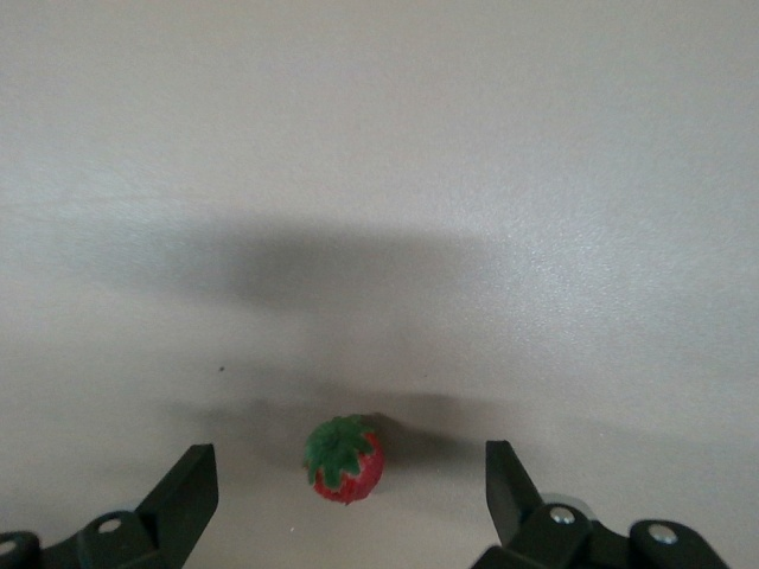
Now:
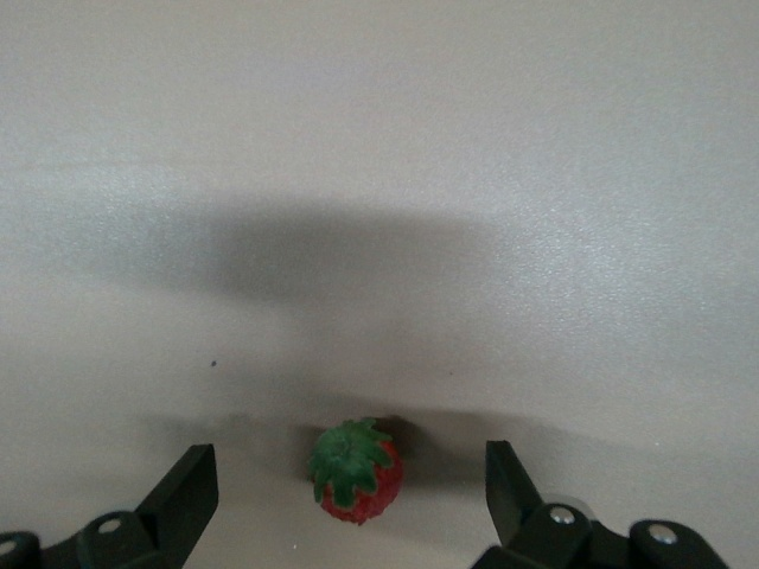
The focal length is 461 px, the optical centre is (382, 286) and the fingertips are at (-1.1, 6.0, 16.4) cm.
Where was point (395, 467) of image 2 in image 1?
[378, 454]
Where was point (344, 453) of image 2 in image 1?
[333, 443]
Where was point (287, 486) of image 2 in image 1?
[285, 472]
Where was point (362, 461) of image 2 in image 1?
[348, 450]
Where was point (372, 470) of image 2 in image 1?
[357, 457]
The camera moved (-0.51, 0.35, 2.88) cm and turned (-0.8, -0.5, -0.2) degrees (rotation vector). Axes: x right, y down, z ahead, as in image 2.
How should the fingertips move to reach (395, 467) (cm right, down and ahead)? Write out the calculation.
Same point in image 1: (378, 454)
Lens distortion: small
Corrected for the turn = (378, 454) rotated by (0.8, 0.5, 0.2) degrees = (381, 447)
Shift in y = 447 - 467 = -20 px
Pixels from centre = 447 - 286 = 161 px
Depth = (focal length × move down - pixels from centre × move ahead) / shift = (461 × 0.35 - 161 × 2.88) / (-20) = (161.35 - 463.68) / (-20) = -302.33 / (-20) = 15.1 cm
Right of the camera = (x - centre x) × depth / focal length = (395 - 382) × 15.1 / 461 = 0.4 cm
Down from the camera = (y - centre y) × depth / focal length = (467 - 286) × 15.1 / 461 = 5.9 cm
Offset = (right, down, depth) - fingertips = (0.4, 5.9, 15.1) - (-1.1, 6.0, 16.4) = (1.5, -0.1, -1.3) cm
Is that point where the fingertips would close? yes
